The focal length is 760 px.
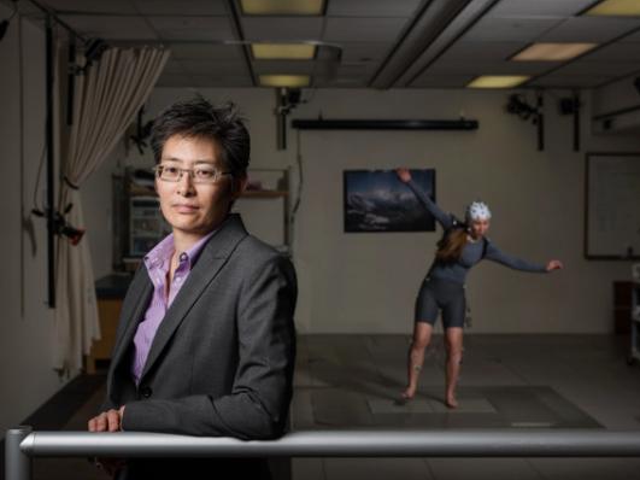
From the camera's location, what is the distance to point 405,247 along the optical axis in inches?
348

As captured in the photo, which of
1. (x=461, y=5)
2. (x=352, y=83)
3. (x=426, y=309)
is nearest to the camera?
(x=461, y=5)

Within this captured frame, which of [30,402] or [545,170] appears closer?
[30,402]

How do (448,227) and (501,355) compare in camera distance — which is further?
(501,355)

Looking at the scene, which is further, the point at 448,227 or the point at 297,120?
the point at 297,120

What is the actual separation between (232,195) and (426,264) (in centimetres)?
758

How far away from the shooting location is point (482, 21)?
533 cm

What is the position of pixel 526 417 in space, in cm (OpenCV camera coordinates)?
(143, 123, 532)

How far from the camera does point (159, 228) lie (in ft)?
27.4

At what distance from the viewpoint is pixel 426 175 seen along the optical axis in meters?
8.83

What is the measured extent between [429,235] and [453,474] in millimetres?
4907

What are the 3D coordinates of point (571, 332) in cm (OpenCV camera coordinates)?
(295, 108, 899)

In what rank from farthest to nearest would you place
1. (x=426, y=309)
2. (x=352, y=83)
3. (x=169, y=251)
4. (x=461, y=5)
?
(x=352, y=83) → (x=426, y=309) → (x=461, y=5) → (x=169, y=251)

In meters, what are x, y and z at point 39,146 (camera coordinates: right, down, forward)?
(-1.97, -0.65, 5.30)

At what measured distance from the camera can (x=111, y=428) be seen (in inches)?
48.2

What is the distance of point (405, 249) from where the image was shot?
29.0ft

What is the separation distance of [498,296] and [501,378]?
2.38m

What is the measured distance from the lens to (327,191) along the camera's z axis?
882cm

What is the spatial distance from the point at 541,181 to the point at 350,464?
219 inches

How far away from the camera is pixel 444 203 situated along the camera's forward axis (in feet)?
29.1

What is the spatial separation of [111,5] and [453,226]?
2834 mm

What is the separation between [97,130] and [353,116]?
405 cm

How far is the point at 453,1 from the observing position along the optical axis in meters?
4.76
